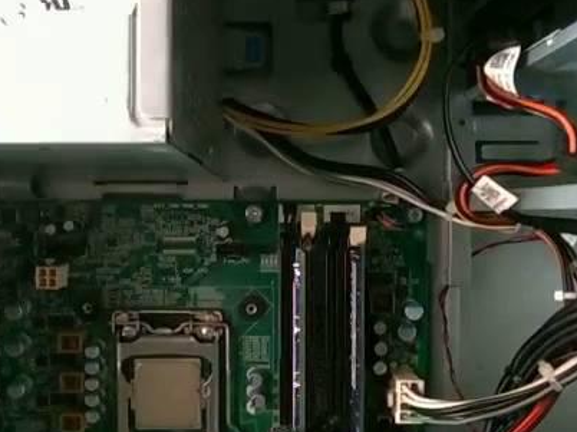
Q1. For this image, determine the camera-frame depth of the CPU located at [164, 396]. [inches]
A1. Depth: 9.9 inches.

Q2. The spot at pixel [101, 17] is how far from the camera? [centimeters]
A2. The camera is 11.6 centimeters from the spot at pixel [101, 17].

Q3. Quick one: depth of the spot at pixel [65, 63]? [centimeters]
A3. About 11.6 centimeters from the camera.

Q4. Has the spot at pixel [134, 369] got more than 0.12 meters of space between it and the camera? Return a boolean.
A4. true

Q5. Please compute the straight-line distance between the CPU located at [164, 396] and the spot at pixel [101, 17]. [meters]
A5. 0.183 meters or so.

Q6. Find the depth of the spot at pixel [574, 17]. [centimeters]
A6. Approximately 17.4 centimeters.

